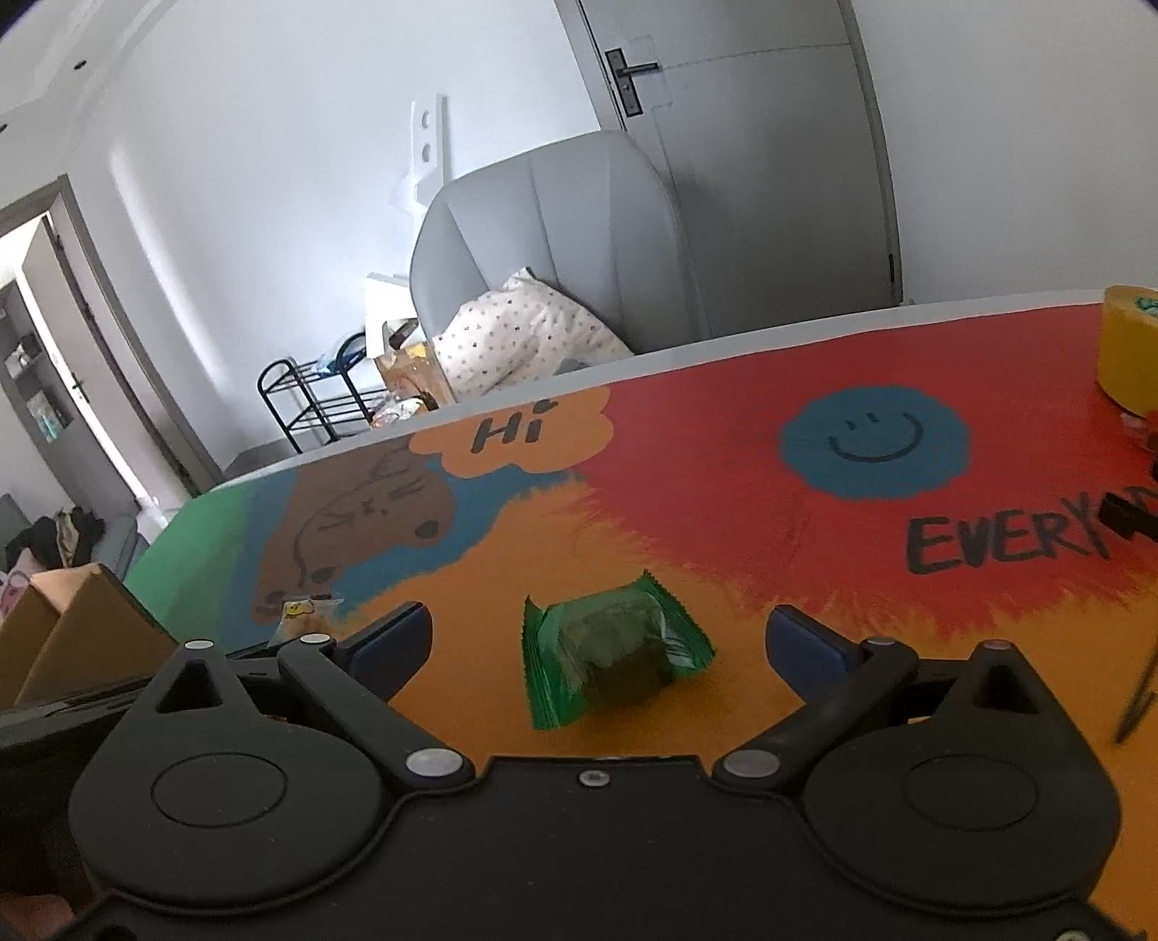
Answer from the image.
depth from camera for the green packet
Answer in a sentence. Its depth is about 15.6 cm.
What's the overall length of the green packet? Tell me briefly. 5.6 cm, roughly.
